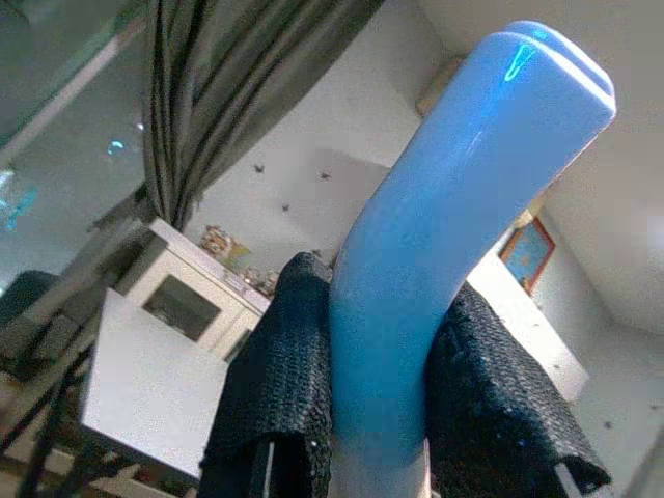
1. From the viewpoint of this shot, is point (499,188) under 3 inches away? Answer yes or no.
Yes.
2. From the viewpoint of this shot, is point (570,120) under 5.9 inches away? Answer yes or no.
Yes.
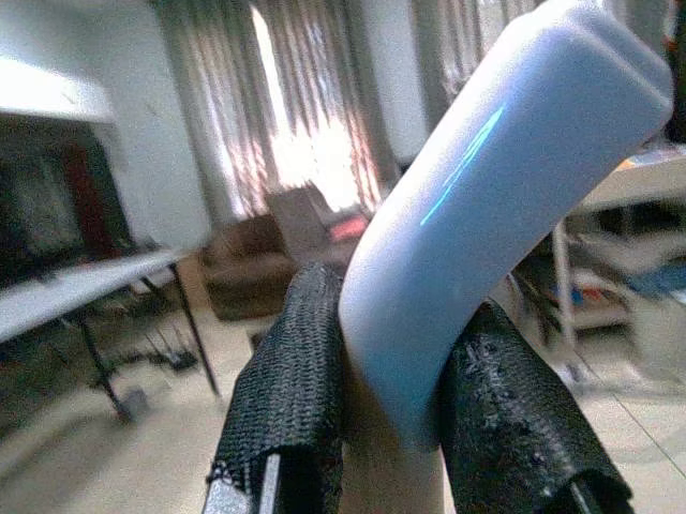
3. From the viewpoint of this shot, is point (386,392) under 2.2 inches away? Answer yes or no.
No.
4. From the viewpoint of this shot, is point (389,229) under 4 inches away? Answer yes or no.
Yes.
